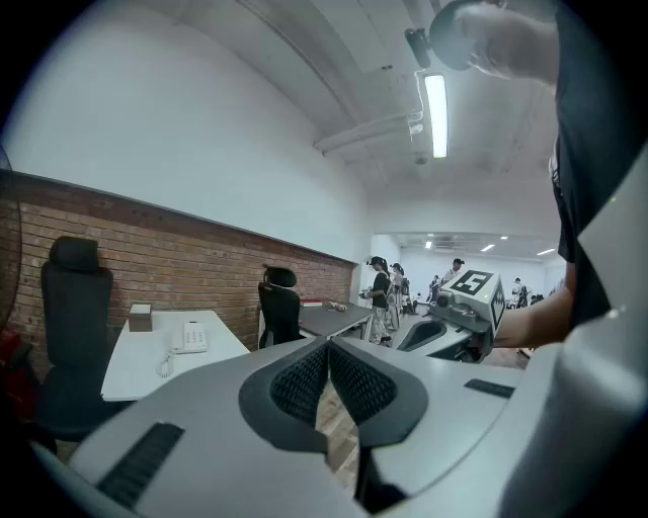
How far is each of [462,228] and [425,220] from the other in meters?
0.662

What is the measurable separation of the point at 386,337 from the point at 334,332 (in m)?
1.724

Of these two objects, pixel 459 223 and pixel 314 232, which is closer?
pixel 314 232

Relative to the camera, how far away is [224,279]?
1138mm

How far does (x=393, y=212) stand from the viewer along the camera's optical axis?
9.394ft

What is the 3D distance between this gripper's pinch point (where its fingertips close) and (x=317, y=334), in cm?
98.0

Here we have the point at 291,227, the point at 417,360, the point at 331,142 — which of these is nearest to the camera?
the point at 417,360

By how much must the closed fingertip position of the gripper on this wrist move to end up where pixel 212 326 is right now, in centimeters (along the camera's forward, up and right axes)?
(65.5, -35.2, -69.8)

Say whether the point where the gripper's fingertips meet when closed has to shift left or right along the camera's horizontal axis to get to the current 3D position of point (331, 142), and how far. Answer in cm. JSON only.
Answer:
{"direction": "right", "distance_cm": 7.2}

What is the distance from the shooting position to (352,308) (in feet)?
6.303

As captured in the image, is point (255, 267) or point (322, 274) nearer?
point (255, 267)

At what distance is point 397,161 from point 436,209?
3.731 ft

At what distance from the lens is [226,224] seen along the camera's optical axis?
1.020m

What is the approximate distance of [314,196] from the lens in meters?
1.846

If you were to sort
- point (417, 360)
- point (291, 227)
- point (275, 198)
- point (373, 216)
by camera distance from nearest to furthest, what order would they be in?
point (417, 360), point (275, 198), point (291, 227), point (373, 216)

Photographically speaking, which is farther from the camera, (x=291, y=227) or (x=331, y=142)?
(x=331, y=142)

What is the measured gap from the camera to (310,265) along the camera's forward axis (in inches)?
80.99

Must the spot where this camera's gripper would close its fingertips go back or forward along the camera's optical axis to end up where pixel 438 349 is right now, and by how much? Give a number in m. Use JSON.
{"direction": "forward", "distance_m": 0.021}

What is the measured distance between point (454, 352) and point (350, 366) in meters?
0.146

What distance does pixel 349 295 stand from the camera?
312.0 centimetres

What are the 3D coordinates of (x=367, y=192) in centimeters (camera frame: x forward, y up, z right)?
(324.1, 152.6, 94.0)

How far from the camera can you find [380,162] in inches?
95.58

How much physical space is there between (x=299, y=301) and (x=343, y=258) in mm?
1633

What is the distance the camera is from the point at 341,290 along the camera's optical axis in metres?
2.826

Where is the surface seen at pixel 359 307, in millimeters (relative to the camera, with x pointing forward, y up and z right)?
(2012, -646, 470)

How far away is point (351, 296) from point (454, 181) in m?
3.053

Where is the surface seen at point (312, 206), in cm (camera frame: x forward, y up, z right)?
(182.7, 65.7, -16.2)
